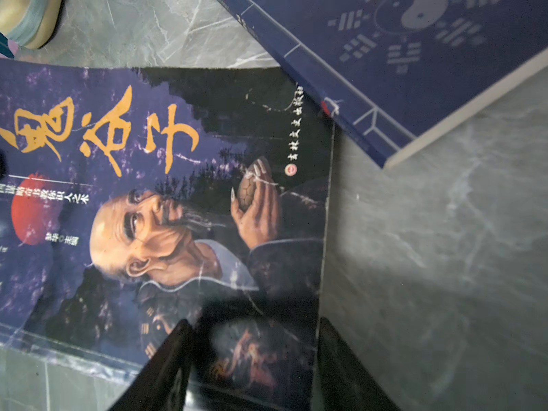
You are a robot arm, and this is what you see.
- gripper line to the navy book at (150, 217), vertical (wrist cam): up by 3 cm
- sideways offset of the navy book at (150, 217) from fingertips: left by 5 cm
